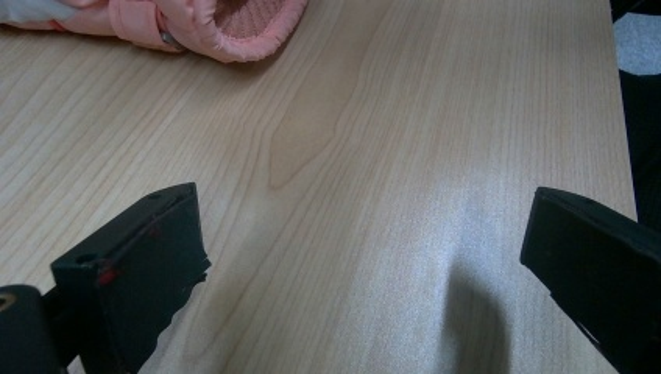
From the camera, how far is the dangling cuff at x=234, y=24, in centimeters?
15.7cm
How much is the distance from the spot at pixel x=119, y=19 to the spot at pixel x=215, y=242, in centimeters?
10.5cm
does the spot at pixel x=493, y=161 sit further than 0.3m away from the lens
Nope
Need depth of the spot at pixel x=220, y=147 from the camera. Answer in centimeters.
13.0cm
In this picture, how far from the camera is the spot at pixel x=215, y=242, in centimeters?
11.0cm
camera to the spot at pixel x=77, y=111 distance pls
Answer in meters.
0.137m
